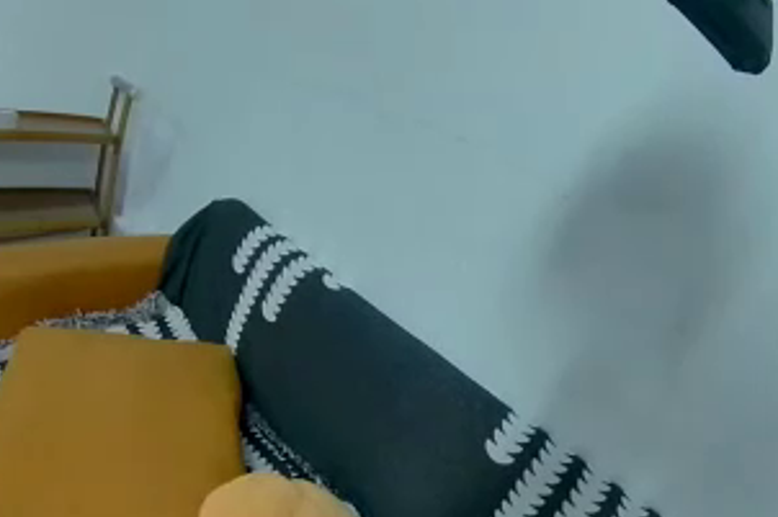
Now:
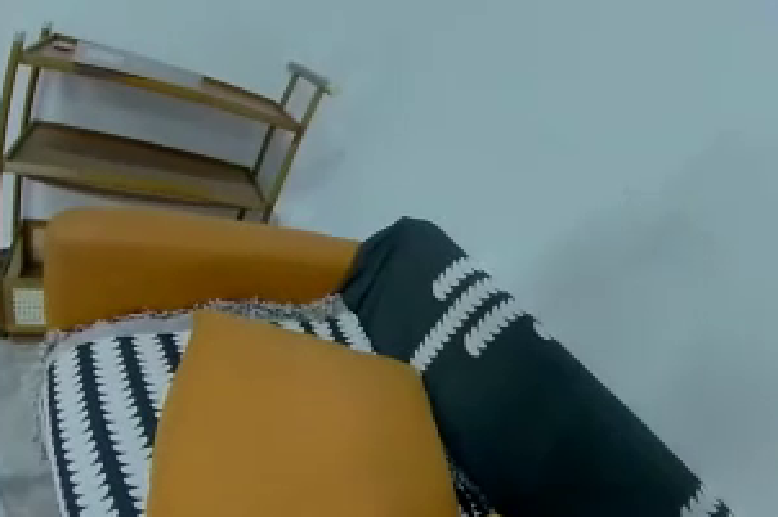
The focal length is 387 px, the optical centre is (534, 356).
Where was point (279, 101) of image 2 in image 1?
[105, 117]
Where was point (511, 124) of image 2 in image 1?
[287, 82]
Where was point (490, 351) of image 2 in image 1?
[284, 312]
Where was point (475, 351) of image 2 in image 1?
[271, 316]
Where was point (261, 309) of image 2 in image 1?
[86, 320]
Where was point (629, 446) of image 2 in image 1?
[424, 383]
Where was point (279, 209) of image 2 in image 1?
[121, 222]
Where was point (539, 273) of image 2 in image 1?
[326, 224]
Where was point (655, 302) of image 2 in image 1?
[428, 223]
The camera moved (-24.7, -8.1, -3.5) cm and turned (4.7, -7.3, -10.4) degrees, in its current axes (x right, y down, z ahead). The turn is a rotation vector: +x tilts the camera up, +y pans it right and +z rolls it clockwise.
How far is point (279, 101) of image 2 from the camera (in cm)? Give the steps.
In image 1: (105, 117)
Lens distortion: too large to triangulate
Estimated depth ≈ 88.7 cm
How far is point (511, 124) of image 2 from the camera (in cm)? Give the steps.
In image 1: (287, 82)
Lens distortion: too large to triangulate
Estimated depth ≈ 70.3 cm
